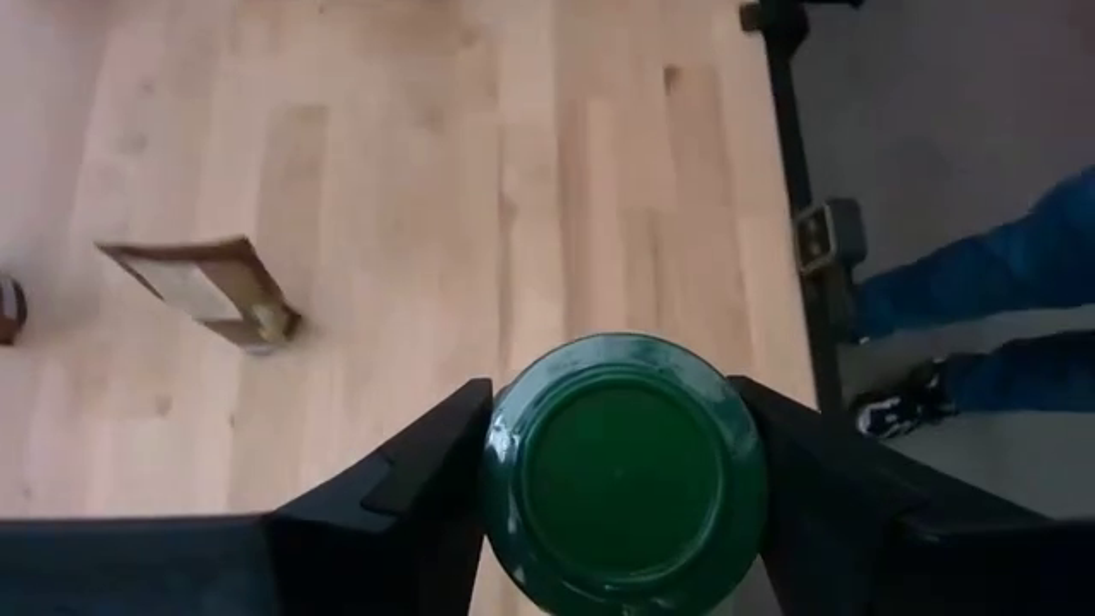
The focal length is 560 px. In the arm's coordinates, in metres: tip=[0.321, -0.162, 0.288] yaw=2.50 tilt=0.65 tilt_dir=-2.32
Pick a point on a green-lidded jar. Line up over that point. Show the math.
Green-lidded jar: at (625, 471)
Spot straight below the gripper: (603, 410)
Offset right in the picture ≈ -0.002 m
Offset up in the picture ≈ -0.013 m
Picture right, in the arm's axes = (cos(yaw), sin(yaw)) = (cos(2.50), sin(2.50)) = (-0.801, 0.598)
Picture up, in the arm's axes = (-sin(yaw), cos(yaw)) = (-0.598, -0.801)
Move = offset right * picture right + offset up * picture up = -0.002 * (-0.801, 0.598) + (-0.013) * (-0.598, -0.801) = (0.009, 0.009) m
Target = tip + move = (0.321, -0.162) + (0.009, 0.009) = (0.330, -0.153) m
Length of the move = sqrt(0.009^2 + 0.009^2) = 0.013 m
Lined up before the move (within 0.02 m)? 0.013 < 0.02, so yes
